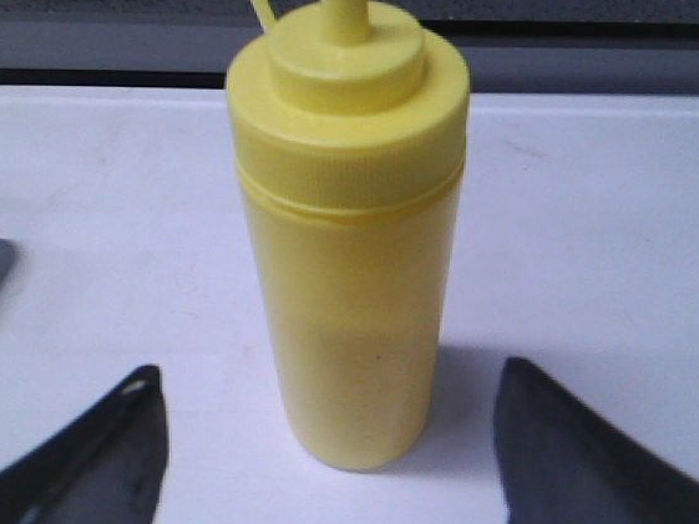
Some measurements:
Between the bottle located at (350, 243) and the point at (185, 177), the one that comes first in depth is the bottle located at (350, 243).
The range offset of the point at (396, 382) beyond the point at (378, 222) is 60mm.
In this image, the depth of the point at (450, 488) is roughly 237mm.
A straight line from the point at (238, 260) to the bottle located at (350, 243) would be 187mm long.
In this image, the depth of the point at (526, 120) is roughly 398mm.
Between the point at (297, 177) and the point at (238, 260), the greater distance from the camera belongs to the point at (238, 260).
